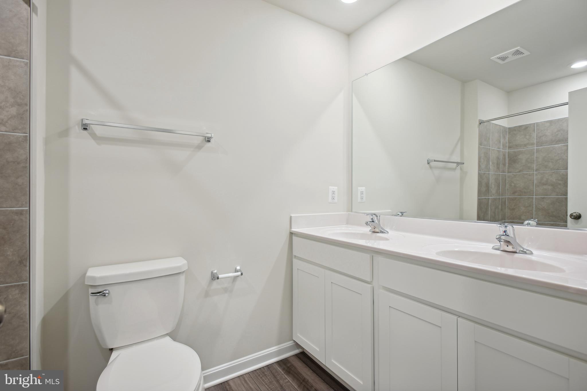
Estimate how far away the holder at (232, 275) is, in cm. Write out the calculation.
Opposite edges: (211, 275), (242, 270)
Physical size ~ 19.1 cm
Size in the image = sqrt((242 - 211)**2 + (275 - 270)**2) = 31 px
Focal length ~ 280 px
Distance = focal length * physical size / size in the image = 280 * 19.1 / 31 = 172.5 cm
